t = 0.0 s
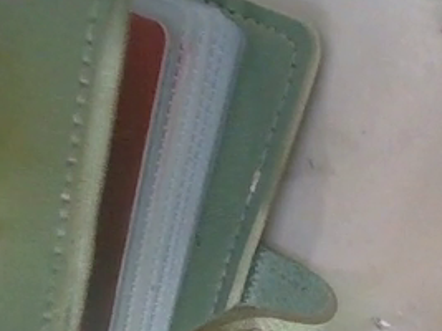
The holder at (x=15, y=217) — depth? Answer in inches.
~4.4 inches
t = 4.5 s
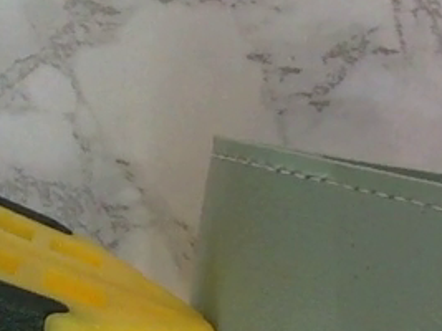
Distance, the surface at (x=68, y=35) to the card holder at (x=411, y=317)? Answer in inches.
~4.4 inches
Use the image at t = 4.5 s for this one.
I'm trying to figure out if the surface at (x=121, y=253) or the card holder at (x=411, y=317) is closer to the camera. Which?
the card holder at (x=411, y=317)
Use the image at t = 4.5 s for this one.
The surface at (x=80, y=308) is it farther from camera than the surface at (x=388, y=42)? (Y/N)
N
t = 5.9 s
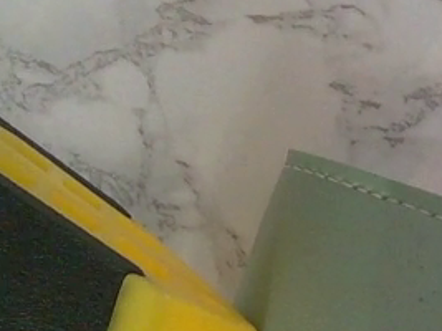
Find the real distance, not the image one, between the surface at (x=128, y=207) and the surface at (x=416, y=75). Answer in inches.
~2.9 inches
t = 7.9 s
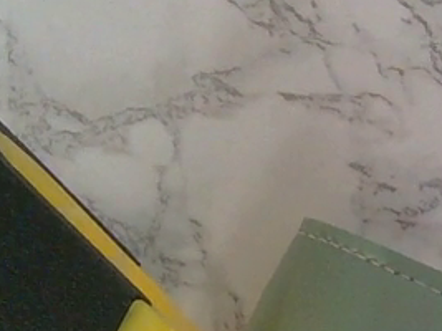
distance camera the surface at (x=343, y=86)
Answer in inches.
~5.9 inches
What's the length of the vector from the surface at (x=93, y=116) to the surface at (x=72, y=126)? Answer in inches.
~0.3 inches
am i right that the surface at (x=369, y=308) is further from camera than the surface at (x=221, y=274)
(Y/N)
N
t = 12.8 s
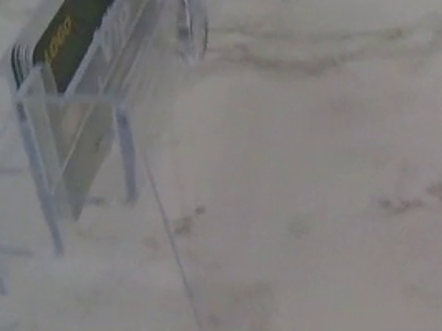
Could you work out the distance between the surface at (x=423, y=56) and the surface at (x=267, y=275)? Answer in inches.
~5.3 inches
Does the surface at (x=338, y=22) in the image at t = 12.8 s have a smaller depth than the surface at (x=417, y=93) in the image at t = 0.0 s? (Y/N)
N
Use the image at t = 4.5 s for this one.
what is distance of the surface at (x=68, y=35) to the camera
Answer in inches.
~6.5 inches
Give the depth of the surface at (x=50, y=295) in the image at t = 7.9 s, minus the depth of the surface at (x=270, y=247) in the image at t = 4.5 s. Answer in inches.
-1.0 inches
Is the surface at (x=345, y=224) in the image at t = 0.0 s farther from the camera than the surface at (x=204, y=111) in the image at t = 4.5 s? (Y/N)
N
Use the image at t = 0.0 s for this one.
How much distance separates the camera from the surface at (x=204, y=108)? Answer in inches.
~4.5 inches
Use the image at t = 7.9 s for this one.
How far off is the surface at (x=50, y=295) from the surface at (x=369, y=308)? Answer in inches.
~2.0 inches
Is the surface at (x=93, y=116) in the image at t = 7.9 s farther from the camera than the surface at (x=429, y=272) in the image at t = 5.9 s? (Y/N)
Y
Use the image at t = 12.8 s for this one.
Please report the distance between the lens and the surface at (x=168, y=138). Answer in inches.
~10.6 inches
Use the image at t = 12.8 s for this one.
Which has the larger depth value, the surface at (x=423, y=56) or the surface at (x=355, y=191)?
the surface at (x=423, y=56)
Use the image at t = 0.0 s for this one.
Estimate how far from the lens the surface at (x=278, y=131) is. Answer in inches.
~4.4 inches
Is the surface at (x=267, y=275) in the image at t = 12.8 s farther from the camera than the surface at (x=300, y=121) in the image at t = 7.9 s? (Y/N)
Y
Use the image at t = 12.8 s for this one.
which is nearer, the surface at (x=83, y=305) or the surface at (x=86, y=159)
the surface at (x=86, y=159)
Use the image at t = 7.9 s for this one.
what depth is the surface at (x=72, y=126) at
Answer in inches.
~7.6 inches
